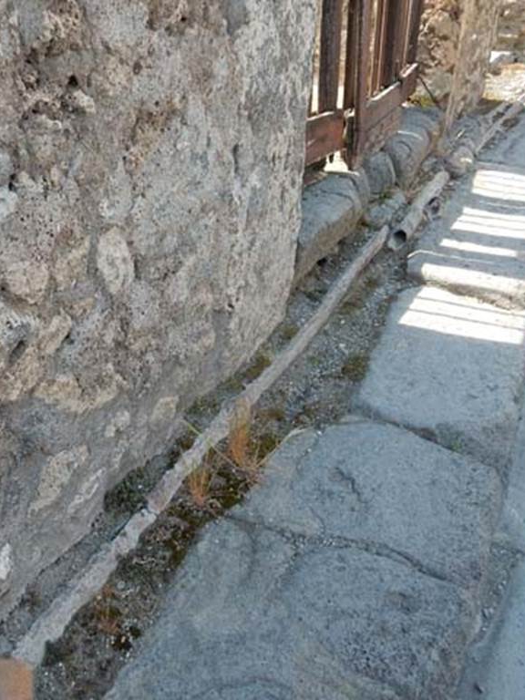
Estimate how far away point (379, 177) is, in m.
3.47
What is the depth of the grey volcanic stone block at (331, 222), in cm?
288.9
